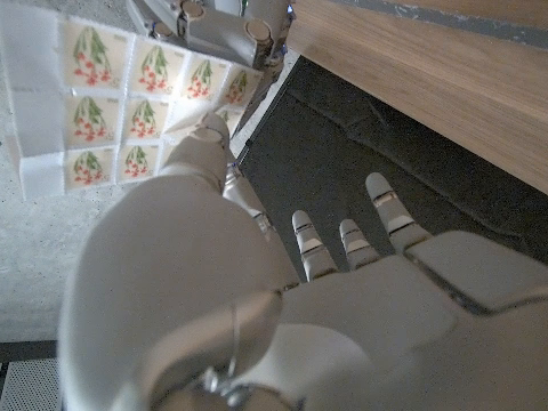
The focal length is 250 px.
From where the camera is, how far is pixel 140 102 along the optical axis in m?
0.120

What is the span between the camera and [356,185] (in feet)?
1.862

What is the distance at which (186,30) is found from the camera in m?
0.132

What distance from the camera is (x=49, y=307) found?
1071 millimetres

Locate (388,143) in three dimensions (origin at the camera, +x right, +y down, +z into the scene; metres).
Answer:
(0.253, -0.125, 0.544)

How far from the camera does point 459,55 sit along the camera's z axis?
272 mm

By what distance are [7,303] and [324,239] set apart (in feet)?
3.891

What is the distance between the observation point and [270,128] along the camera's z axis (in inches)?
33.90

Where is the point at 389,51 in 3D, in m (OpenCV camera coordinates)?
(0.178, -0.215, 0.381)

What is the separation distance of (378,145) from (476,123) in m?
0.223

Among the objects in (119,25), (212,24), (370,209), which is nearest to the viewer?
(212,24)

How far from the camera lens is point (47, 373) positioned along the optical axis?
3.464ft

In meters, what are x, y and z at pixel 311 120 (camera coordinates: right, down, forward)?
(0.110, -0.225, 0.733)

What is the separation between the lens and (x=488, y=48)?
0.771 feet

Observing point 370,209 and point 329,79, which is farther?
point 329,79

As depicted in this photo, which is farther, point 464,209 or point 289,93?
point 289,93

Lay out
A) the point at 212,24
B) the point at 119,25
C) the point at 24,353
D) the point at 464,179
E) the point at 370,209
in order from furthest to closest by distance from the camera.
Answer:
the point at 24,353 > the point at 119,25 > the point at 370,209 > the point at 464,179 > the point at 212,24

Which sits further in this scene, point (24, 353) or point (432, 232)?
point (24, 353)

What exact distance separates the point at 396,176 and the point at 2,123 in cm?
98.6

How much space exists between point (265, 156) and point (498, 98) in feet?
2.067

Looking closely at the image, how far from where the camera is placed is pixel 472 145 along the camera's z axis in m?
0.399

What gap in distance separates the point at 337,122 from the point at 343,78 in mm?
105

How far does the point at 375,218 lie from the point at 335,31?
0.343 metres
